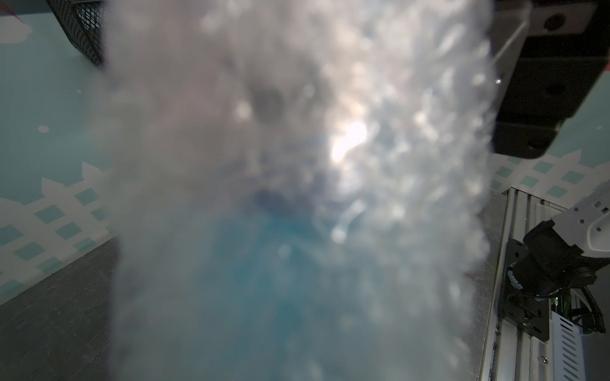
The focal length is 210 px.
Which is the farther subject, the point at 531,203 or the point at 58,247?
the point at 531,203

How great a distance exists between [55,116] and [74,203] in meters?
0.17

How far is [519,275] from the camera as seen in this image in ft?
1.36

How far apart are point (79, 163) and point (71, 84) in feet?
0.46

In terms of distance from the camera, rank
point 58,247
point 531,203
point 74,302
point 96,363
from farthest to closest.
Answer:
point 531,203, point 58,247, point 74,302, point 96,363

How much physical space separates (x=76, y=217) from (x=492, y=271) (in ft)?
2.95

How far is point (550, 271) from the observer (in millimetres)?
363

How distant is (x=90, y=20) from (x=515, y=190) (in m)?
0.97

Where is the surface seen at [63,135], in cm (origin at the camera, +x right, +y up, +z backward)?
(-45.2, 8.5, -39.2)

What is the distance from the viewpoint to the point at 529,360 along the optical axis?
356 mm

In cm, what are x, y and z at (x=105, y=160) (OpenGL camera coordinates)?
(-43.5, 4.9, -45.6)

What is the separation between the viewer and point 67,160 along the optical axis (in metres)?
0.41

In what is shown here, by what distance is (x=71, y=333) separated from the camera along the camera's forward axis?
1.180 ft

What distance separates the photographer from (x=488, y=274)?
45.1 centimetres

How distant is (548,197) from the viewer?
59.5cm

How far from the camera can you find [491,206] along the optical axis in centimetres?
58.1

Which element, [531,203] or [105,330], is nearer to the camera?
[105,330]

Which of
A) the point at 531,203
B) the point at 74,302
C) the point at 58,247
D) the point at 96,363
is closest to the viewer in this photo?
the point at 96,363

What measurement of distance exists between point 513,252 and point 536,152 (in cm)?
53.7

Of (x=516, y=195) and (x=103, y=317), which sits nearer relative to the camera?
(x=103, y=317)

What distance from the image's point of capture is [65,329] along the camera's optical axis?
0.36 meters

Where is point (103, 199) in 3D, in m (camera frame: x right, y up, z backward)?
(-0.463, -0.031, -0.480)

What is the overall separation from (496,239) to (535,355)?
0.22 meters
